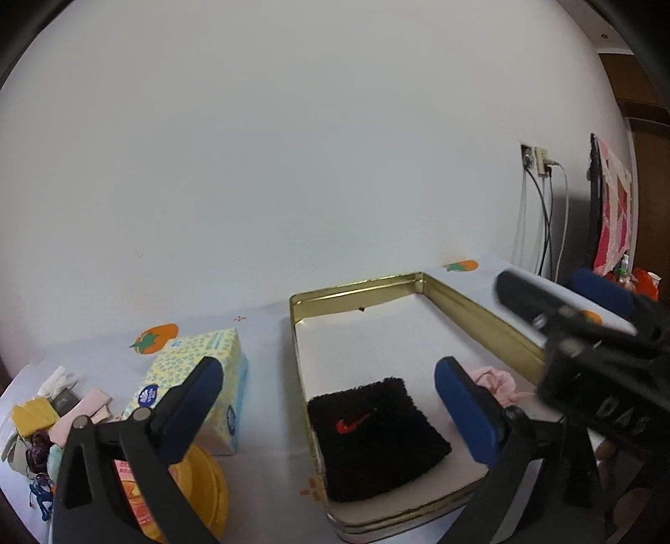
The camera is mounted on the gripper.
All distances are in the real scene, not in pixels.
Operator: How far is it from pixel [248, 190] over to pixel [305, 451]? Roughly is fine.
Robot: 14 inches
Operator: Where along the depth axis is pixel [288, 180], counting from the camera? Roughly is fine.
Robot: 15 inches
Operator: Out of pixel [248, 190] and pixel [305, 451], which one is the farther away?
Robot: Pixel [248, 190]
